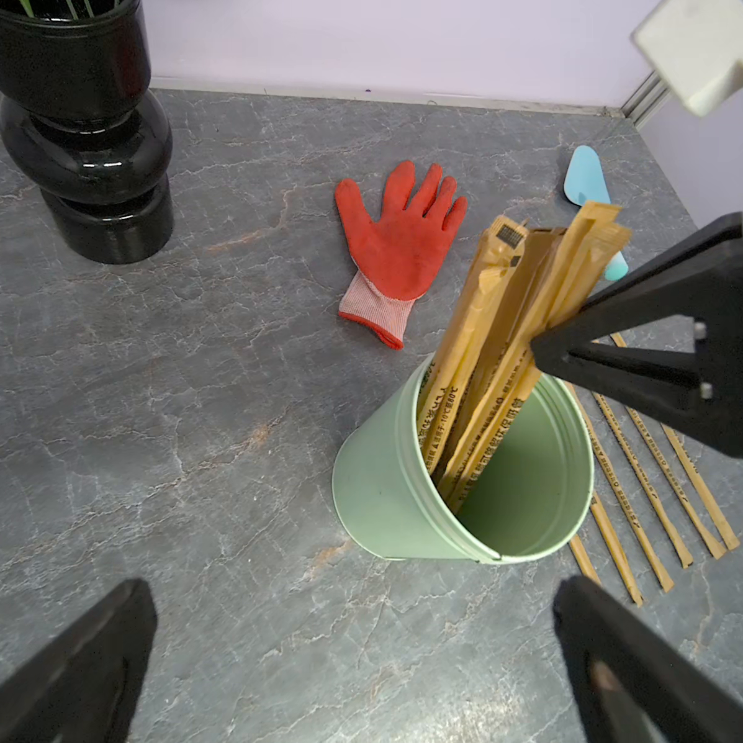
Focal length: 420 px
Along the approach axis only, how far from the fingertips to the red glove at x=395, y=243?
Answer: 37.6 cm ahead.
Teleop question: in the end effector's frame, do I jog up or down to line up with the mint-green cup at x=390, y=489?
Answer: It's down in the gripper's frame.
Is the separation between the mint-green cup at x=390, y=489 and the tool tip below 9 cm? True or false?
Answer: False
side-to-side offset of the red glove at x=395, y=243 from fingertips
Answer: Roughly 5.1 cm right.
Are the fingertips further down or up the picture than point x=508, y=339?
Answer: The fingertips are further down in the picture.
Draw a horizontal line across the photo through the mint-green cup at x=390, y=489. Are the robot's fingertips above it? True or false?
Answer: False.
